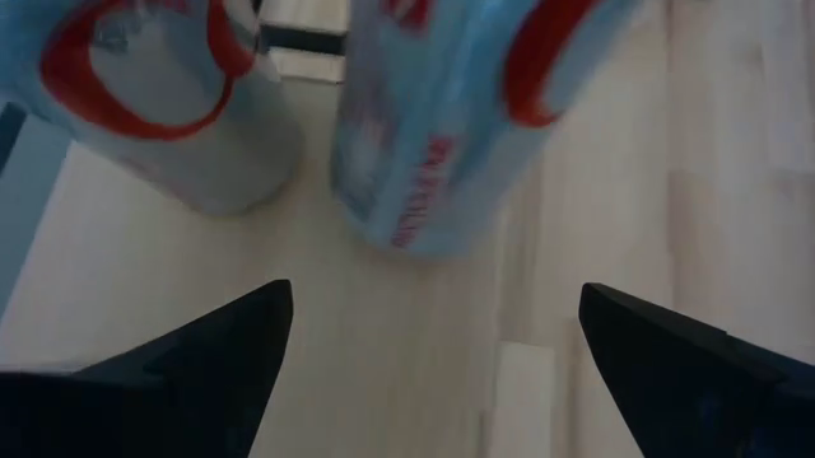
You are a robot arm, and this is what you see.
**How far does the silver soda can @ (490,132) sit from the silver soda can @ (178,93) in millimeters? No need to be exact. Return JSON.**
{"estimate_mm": 75}

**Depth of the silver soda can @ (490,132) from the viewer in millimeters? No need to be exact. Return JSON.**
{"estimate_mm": 96}

